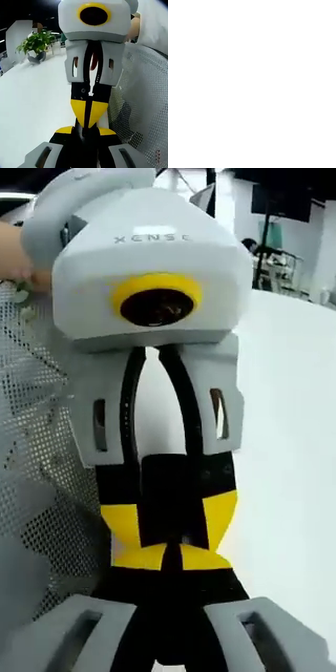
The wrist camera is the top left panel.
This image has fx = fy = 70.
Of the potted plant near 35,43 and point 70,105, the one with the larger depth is the potted plant near 35,43.
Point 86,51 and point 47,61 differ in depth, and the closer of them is point 86,51.
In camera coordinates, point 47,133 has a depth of 0.110m.
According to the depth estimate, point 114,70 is 0.093m from the camera.
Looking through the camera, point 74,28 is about 0.071m away.
